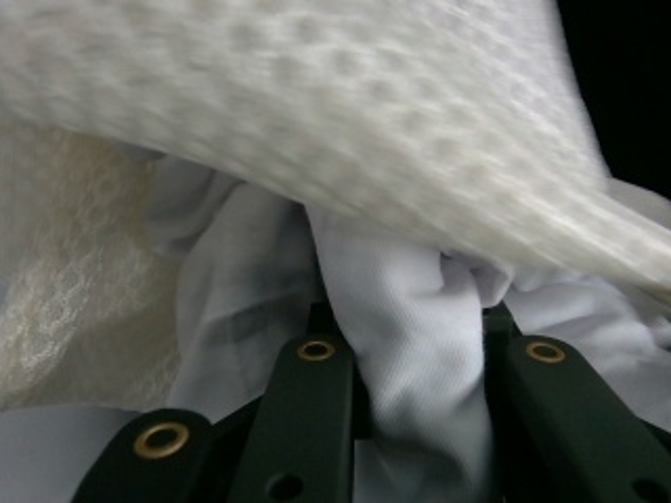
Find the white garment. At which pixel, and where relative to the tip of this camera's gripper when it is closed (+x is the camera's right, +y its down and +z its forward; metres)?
[401,304], offset (-0.006, 0.001, -0.042)

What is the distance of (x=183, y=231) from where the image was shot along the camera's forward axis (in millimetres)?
99

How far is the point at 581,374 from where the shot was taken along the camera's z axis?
0.211ft

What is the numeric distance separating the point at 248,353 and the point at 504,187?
59mm

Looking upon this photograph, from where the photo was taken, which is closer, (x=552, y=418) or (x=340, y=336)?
(x=552, y=418)

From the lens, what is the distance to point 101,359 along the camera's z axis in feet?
0.338

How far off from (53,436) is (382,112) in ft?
0.324

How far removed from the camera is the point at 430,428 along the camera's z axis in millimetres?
70

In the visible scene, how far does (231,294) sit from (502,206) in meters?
0.054

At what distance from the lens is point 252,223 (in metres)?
0.088

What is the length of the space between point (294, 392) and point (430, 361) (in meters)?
0.021

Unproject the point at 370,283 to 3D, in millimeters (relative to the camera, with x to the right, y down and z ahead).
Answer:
(6, 5, 73)

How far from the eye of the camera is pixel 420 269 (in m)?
0.074

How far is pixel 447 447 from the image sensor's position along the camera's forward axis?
0.069 m

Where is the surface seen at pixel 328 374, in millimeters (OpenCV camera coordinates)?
(-1, 19, 69)

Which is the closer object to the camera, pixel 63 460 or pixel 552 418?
pixel 552 418

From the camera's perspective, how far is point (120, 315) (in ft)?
0.337

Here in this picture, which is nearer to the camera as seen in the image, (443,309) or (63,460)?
(443,309)
